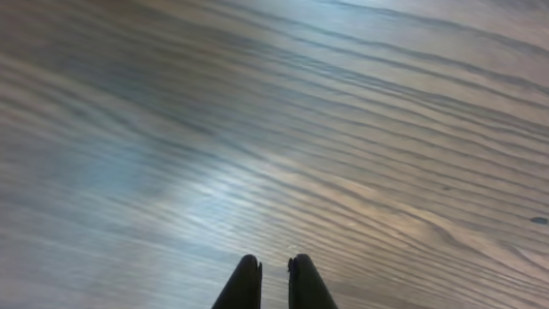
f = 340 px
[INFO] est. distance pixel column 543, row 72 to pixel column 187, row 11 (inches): 6.9
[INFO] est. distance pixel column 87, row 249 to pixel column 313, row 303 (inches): 6.7
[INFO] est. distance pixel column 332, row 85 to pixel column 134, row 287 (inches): 6.7
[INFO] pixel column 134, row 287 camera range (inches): 8.2
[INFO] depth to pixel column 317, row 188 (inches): 7.4
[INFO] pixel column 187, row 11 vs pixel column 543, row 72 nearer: pixel column 187, row 11
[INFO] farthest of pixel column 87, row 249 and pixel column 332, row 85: pixel column 87, row 249
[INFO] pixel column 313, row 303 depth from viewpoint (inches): 2.6
